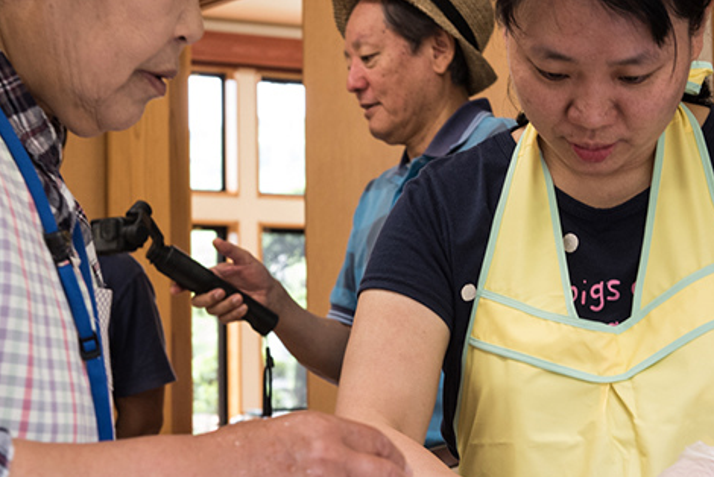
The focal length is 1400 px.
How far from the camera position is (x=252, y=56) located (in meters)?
9.96

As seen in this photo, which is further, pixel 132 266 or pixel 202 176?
pixel 202 176

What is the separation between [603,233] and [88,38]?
2.30 ft

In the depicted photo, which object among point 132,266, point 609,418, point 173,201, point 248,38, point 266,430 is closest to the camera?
point 266,430

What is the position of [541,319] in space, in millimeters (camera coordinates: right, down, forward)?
(199, 88, 1526)

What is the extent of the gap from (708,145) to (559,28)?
0.24 m

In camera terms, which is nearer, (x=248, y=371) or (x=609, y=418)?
(x=609, y=418)

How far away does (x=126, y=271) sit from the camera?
341 cm

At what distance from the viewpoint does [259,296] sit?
2756mm

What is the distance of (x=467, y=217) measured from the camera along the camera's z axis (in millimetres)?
1583

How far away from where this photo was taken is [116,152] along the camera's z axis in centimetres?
500

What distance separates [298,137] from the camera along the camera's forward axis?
1057 cm

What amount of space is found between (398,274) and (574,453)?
269 millimetres

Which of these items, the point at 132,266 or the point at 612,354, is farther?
the point at 132,266

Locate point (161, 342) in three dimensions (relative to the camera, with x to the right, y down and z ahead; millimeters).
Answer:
(-490, 261, 3497)

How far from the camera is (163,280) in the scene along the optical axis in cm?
485

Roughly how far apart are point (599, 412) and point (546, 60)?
37 cm

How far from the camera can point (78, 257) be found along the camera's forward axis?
110 cm

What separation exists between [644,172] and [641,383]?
245 mm

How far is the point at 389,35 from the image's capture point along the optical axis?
286 centimetres

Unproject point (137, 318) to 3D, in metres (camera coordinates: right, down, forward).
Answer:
(-0.53, 0.19, 3.39)

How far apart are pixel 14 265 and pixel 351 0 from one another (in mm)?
2193

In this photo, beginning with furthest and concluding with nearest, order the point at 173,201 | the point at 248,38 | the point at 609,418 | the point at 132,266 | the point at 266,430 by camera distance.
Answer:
1. the point at 248,38
2. the point at 173,201
3. the point at 132,266
4. the point at 609,418
5. the point at 266,430
